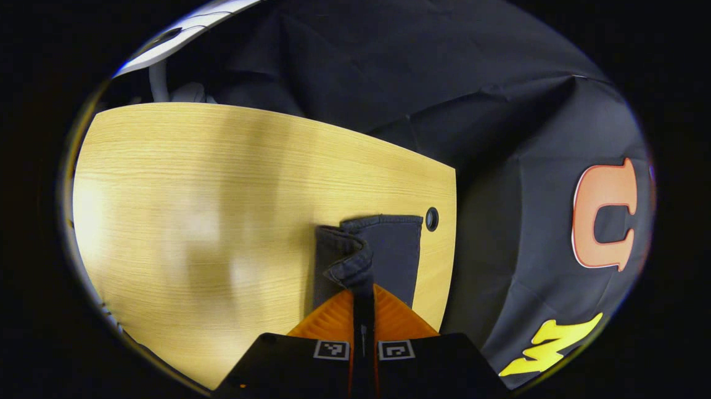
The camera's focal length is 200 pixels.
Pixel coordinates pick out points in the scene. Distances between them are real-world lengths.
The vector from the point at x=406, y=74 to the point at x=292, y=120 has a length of 19.8in.
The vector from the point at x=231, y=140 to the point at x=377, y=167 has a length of 8.6in.
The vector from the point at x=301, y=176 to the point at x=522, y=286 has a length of 22.6in.
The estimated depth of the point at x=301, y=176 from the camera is 9.1in.
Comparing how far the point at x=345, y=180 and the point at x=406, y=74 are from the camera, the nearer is the point at x=345, y=180.
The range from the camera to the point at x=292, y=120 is 8.8in.
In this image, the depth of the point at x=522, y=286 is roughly 12.6in.
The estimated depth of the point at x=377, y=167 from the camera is 12.2in.
